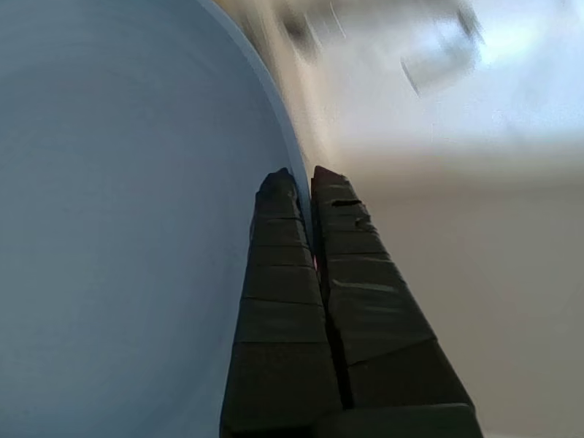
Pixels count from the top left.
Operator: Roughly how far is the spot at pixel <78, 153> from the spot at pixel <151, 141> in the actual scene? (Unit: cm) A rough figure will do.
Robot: About 3 cm apart.
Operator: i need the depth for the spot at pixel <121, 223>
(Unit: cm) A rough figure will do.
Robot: The spot at pixel <121, 223> sits about 18 cm away.
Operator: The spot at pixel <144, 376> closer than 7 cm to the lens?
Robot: No
